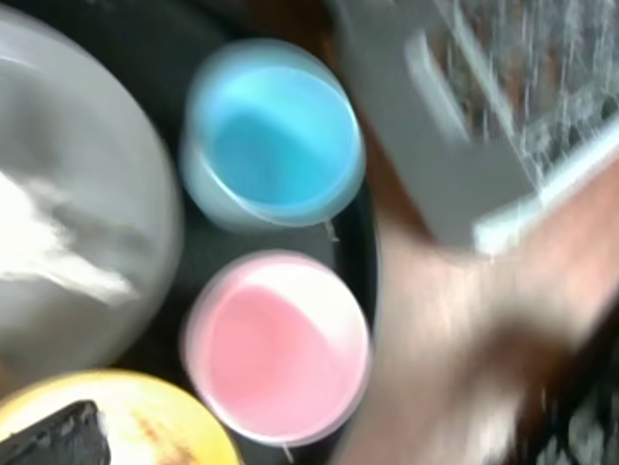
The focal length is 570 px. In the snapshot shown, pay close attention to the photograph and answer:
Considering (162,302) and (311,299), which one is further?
(162,302)

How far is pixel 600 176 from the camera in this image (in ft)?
1.55

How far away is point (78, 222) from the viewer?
0.30 metres

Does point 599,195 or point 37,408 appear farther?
point 599,195

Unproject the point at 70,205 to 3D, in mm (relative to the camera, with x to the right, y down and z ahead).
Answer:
(-119, -14, 301)

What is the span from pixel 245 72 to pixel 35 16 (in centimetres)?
13.1

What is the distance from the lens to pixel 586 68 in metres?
0.46

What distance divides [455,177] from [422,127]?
0.124ft

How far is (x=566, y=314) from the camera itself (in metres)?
0.43

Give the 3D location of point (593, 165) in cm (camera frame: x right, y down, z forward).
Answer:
(23.2, -5.5, 43.3)

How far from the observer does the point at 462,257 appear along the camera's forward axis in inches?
15.71

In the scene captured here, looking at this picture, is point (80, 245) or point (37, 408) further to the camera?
point (80, 245)

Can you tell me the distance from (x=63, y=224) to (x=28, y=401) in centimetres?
9.1

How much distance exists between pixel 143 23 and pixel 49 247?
136 mm

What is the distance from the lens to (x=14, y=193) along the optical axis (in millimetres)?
272

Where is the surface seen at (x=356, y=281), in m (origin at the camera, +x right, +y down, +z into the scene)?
(0.030, 0.031, 0.351)

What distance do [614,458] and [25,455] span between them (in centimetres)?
42.3

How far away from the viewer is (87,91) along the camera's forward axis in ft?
1.00

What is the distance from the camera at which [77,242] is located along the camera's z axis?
0.30 metres

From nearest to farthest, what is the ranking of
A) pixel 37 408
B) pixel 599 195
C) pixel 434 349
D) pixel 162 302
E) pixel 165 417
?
pixel 37 408 → pixel 165 417 → pixel 162 302 → pixel 434 349 → pixel 599 195

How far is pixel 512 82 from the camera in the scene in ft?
1.41

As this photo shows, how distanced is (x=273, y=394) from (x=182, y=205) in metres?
0.12

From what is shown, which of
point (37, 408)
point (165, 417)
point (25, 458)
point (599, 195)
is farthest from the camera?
point (599, 195)
